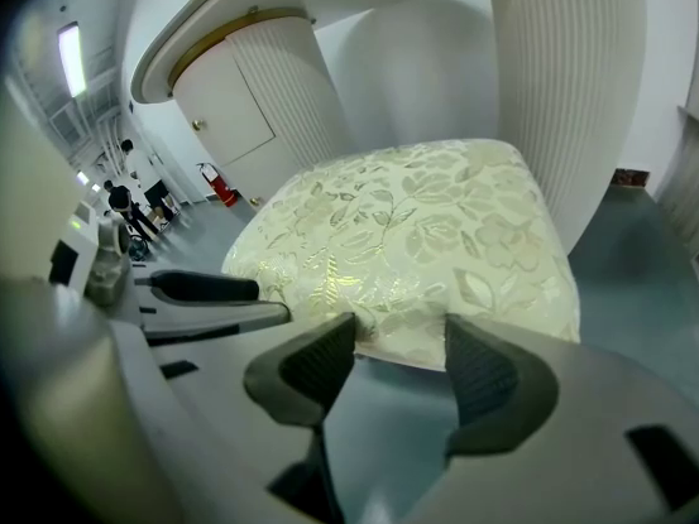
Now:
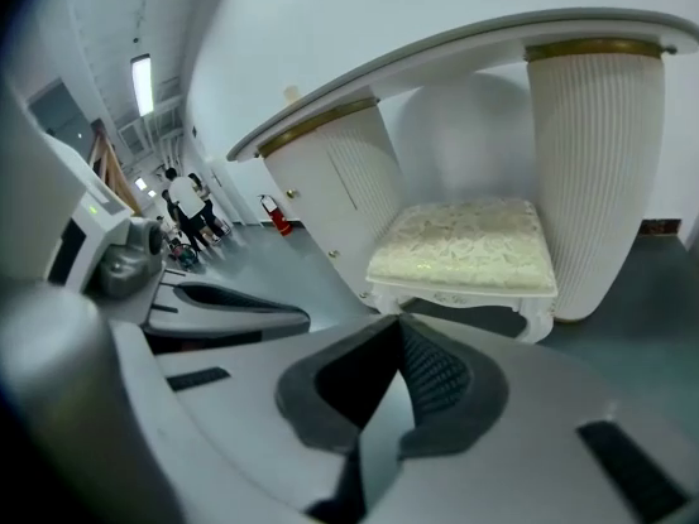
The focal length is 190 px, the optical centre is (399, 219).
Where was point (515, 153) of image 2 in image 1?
[481, 94]
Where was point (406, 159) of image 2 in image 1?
[349, 104]
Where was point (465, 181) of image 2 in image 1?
[421, 129]
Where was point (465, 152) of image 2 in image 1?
[420, 92]
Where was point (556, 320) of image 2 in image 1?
hidden
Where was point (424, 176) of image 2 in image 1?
[371, 124]
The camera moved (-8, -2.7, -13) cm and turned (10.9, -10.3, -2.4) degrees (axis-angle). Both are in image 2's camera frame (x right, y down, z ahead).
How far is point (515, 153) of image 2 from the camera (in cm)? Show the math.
Same point in image 1: (481, 94)
Lens distortion: too large to triangulate
Depth ≈ 65.9 cm
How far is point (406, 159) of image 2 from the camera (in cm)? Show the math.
Same point in image 1: (349, 104)
Lens distortion: too large to triangulate
Depth ≈ 87.1 cm
